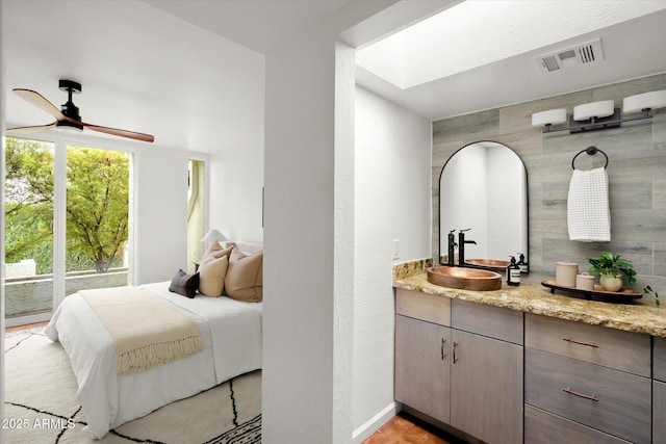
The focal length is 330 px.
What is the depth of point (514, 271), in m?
2.221
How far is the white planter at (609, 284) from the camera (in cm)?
184.5
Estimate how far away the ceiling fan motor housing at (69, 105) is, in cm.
275.0
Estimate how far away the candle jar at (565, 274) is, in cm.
198.6
